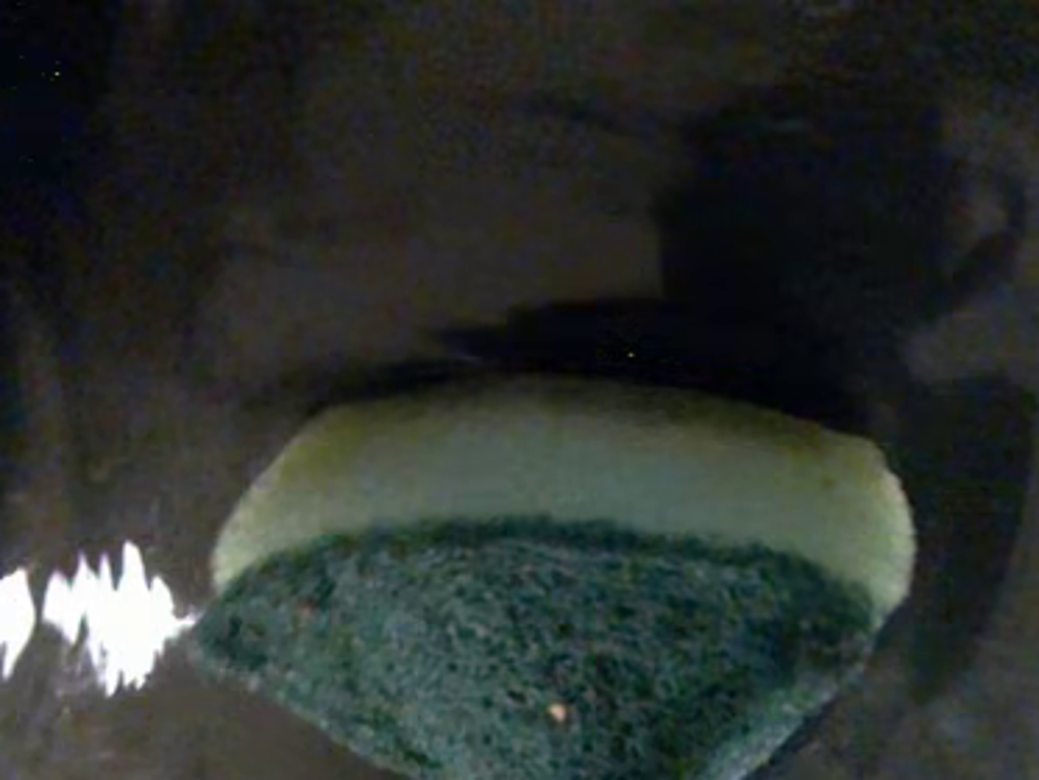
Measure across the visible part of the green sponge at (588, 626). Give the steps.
Physical size ≈ 5.2 cm
Opposite edges: (312, 424), (768, 758)
Size in the image = √((768 − 312)² + (758 − 424)²) = 565 px
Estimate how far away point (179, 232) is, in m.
0.087
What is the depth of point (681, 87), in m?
0.076
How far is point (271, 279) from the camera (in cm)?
8.8
